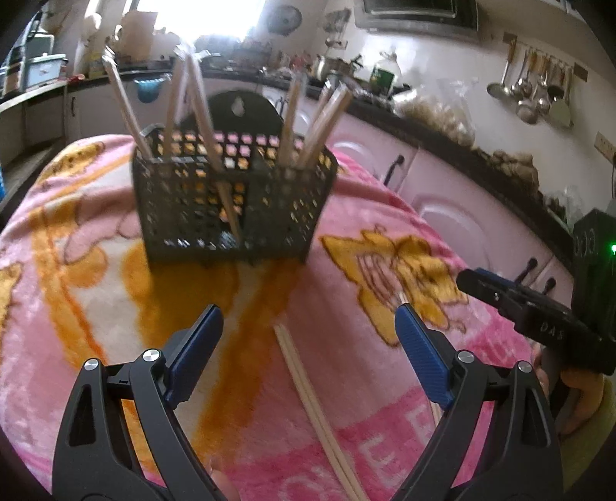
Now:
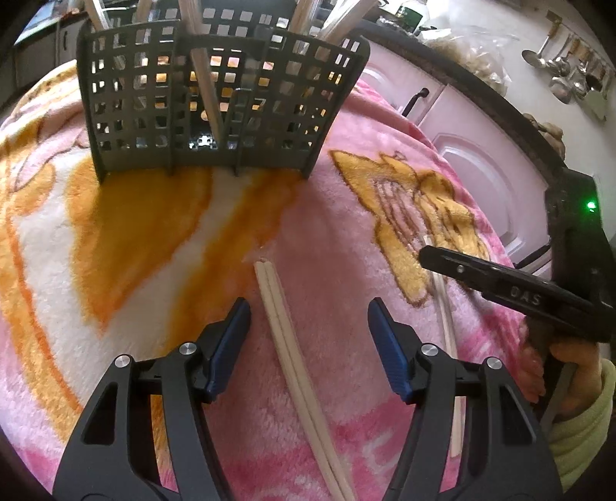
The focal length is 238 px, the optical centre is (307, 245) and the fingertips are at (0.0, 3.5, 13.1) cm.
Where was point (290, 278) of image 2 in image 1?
[299, 336]
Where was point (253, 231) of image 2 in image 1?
[270, 306]
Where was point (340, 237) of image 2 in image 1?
[332, 305]
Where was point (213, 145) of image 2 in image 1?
[234, 243]
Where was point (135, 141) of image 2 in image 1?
[178, 242]
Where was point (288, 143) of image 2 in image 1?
[288, 240]
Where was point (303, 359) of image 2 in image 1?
[312, 387]
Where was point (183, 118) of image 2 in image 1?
[214, 227]
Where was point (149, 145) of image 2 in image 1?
[189, 246]
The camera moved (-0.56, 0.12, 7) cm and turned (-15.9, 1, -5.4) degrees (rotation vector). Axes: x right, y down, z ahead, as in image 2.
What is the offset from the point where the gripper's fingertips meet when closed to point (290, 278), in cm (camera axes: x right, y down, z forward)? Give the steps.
In image 1: (299, 336)
Lens distortion: too large to triangulate
Estimated depth ≈ 13.6 cm
Right of the camera = (x - centre x) * depth / focal length = (290 - 307) * 13.6 / 238 = -1.0 cm
Down from the camera = (y - centre y) * depth / focal length = (278 - 245) * 13.6 / 238 = 1.9 cm
From the fingertips = (right, down, depth) - fingertips = (-1.0, 1.9, 13.6) - (0.0, 3.5, 13.1) = (-1.0, -1.6, 0.5) cm
Between the fingers? maybe
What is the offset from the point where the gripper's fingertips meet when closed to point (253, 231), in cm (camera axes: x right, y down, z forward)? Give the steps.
In image 1: (270, 306)
Lens distortion: small
Corrected for the turn = (270, 306) rotated by (15.9, -1, 5.4) degrees = (264, 235)
Parallax in x = 264 - 253 = 11 px
Pixels from centre = 264 - 307 = -43 px
Depth = (focal length * move right - pixels from centre * move ahead) / parallax = (238 * (-0.56) - (-43) * 7) / 11 = (-133.28 - (-301)) / 11 = 167.72 / 11 = 15.2 cm
Right of the camera = (x - centre x) * depth / focal length = (253 - 307) * 15.2 / 238 = -3.4 cm
Down from the camera = (y - centre y) * depth / focal length = (231 - 245) * 15.2 / 238 = -0.9 cm
From the fingertips = (right, down, depth) - fingertips = (-3.4, -0.9, 15.2) - (0.0, 3.5, 13.1) = (-3.4, -4.4, 2.1) cm
Between the fingers? no
